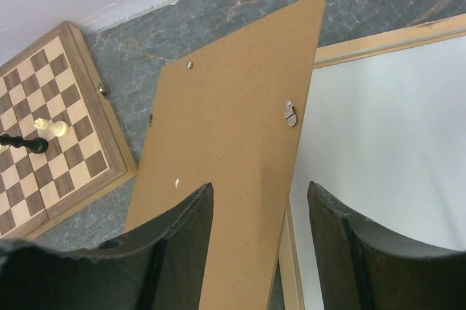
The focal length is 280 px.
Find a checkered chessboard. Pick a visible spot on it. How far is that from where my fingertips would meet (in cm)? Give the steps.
Where the fingertips would meet: at (260, 190), depth ≈ 14.9 cm
Checkered chessboard: at (32, 180), depth ≈ 42.0 cm
Ahead = object depth - fingertip depth = 42.0 - 14.9 = 27.1 cm
Right of the fingertips ≈ -35.0 cm
Down from the fingertips ≈ 1.9 cm
Distance = sqrt(ahead^2 + right^2 + down^2) = sqrt(27.1^2 + (-35.0)^2 + 1.9^2) = 44.3 cm
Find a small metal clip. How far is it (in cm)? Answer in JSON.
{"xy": [103, 90], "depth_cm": 42.9}
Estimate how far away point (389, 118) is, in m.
0.339
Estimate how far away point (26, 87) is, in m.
0.452
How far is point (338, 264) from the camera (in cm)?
9.2
